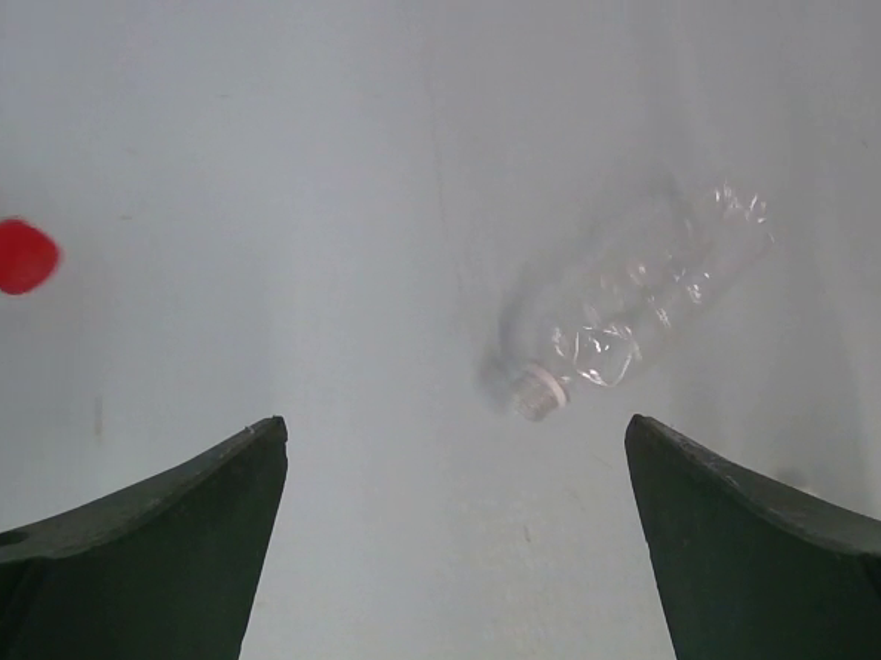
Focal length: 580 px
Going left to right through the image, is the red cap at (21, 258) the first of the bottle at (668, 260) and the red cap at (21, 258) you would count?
yes
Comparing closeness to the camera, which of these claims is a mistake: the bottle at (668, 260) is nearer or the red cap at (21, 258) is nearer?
the bottle is nearer
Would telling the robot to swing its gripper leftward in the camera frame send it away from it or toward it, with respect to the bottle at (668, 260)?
away from it
